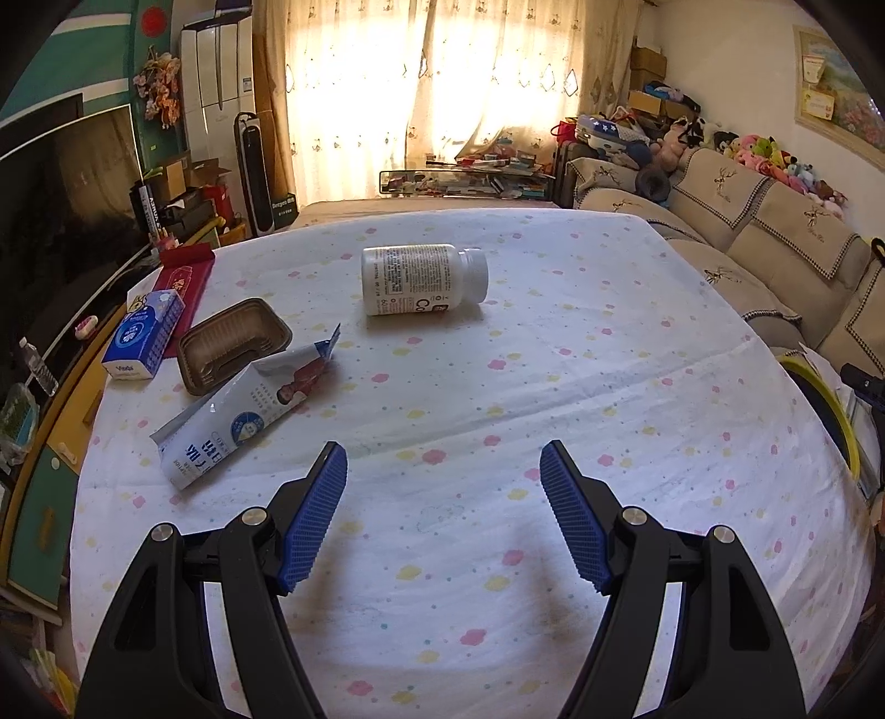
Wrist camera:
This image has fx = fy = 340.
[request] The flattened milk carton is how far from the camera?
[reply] 15.0 cm
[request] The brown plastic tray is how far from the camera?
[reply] 20.1 cm
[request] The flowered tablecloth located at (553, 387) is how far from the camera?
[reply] 19.1 cm
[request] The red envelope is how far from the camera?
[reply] 24.2 cm
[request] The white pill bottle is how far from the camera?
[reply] 21.0 cm
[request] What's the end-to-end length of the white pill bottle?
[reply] 8.3 cm
